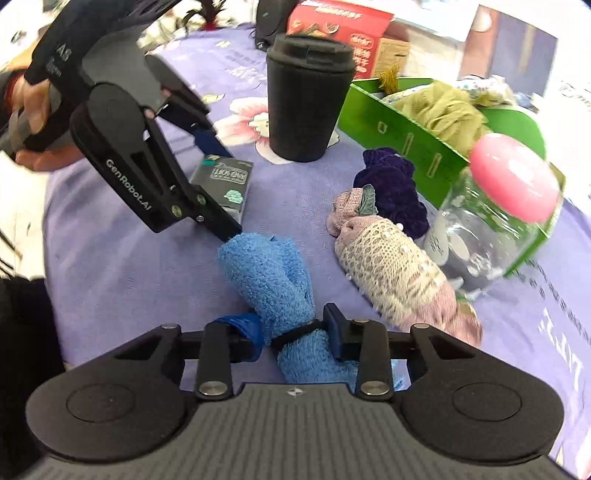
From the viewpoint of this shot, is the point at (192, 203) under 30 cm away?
Yes
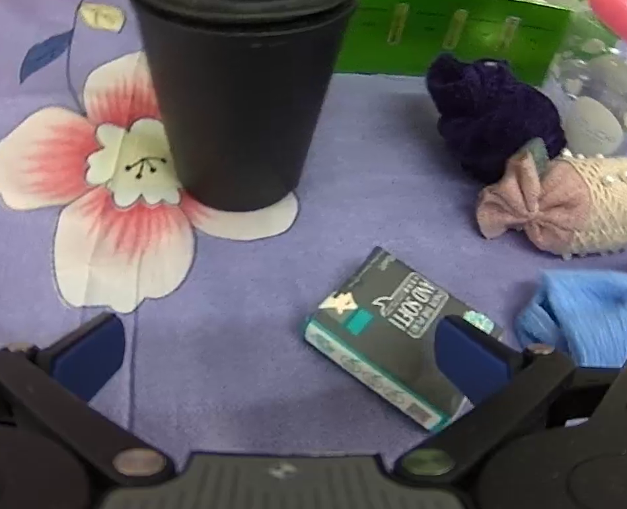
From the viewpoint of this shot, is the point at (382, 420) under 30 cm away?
Yes
